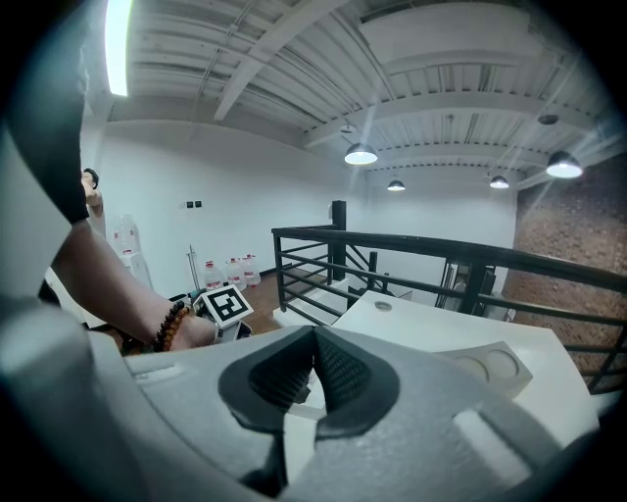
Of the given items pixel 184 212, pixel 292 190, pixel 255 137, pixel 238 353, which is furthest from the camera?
pixel 292 190

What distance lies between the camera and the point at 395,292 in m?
4.65

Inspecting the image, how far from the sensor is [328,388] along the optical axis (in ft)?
0.27

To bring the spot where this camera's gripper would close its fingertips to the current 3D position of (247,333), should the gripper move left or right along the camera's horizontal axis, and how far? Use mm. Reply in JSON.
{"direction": "left", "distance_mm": 111}

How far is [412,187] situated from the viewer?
4280 millimetres

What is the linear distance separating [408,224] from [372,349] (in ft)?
18.32

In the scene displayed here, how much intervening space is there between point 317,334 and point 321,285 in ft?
3.33

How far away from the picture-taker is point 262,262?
266.8 cm

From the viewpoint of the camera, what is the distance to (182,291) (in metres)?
1.70

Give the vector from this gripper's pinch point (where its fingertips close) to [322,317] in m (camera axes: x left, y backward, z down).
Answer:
(-0.090, -1.535, 0.677)

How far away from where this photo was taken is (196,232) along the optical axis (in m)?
1.77

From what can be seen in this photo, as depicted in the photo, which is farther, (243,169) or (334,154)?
(334,154)

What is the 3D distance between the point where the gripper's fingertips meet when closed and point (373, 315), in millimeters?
413

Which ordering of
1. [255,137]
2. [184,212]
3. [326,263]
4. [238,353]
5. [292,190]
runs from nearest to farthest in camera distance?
[238,353]
[326,263]
[184,212]
[255,137]
[292,190]

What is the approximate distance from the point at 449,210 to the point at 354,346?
18.821 ft

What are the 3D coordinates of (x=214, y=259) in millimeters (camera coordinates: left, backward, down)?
(1551, -2011, 79)

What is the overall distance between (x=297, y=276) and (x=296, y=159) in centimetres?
268.9

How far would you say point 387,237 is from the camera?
2.259 ft

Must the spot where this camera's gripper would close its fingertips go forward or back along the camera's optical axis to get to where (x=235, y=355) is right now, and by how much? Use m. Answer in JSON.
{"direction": "back", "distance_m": 0.046}

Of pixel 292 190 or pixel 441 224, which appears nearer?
pixel 292 190

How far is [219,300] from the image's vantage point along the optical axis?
0.710 ft

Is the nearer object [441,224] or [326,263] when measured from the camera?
[326,263]

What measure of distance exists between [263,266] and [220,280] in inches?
32.58

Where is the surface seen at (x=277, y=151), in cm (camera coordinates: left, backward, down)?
(72.2, -245.9, -196.0)

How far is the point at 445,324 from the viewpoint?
1.144ft

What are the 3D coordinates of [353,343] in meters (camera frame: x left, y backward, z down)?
(-0.022, -0.078, 0.053)

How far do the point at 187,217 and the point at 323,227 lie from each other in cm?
187.4
